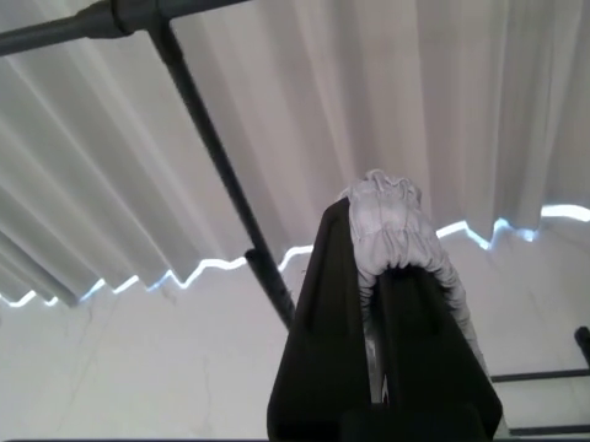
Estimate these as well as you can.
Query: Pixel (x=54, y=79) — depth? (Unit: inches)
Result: 46.0 in
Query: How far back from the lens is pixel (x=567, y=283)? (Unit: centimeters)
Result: 122.1 cm
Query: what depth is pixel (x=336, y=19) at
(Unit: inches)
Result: 39.5 in
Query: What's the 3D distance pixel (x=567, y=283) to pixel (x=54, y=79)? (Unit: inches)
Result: 66.3 in
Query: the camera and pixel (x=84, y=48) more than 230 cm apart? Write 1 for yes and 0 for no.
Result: 0
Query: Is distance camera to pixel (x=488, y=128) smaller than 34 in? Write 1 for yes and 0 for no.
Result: 0
